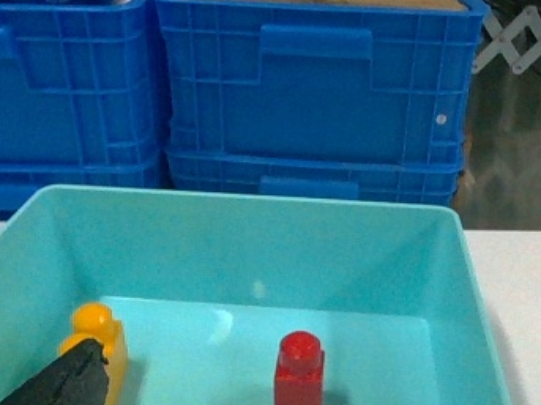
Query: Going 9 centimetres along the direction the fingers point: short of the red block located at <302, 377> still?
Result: yep
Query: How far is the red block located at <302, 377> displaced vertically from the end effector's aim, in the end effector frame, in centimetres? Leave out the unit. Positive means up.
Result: -20.7
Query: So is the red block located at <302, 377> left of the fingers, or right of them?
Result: left
